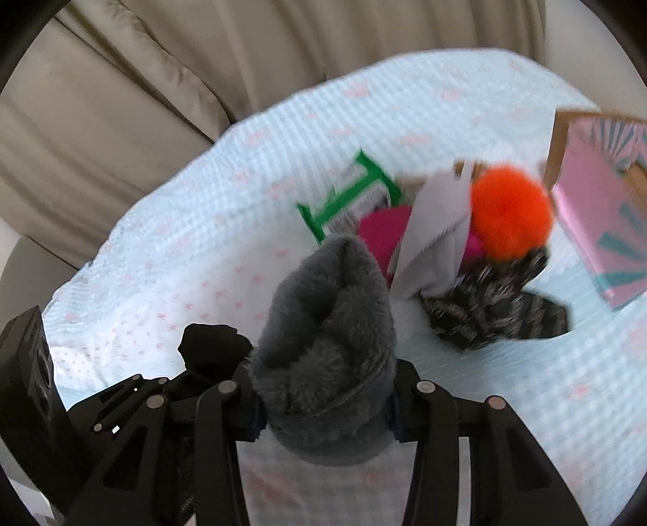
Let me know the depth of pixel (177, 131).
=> about 0.468 m
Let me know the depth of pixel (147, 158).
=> about 0.500 m
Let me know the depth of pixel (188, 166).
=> about 0.488 m
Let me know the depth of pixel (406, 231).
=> about 0.156 m
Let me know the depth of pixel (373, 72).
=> about 0.324 m
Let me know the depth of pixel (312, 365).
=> about 0.077 m
